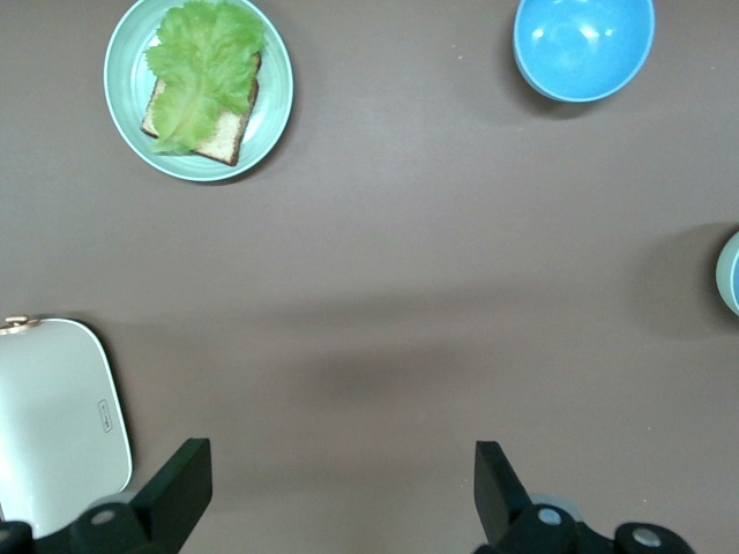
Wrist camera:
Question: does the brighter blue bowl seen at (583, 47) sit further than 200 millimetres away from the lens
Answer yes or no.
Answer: yes

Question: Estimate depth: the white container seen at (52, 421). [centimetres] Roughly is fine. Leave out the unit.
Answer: 43

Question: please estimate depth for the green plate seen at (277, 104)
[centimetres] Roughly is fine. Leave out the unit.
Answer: 48

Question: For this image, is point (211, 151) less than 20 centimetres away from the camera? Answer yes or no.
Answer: no

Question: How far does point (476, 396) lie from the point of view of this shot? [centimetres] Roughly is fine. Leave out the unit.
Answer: 54

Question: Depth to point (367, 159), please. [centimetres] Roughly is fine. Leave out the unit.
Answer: 50

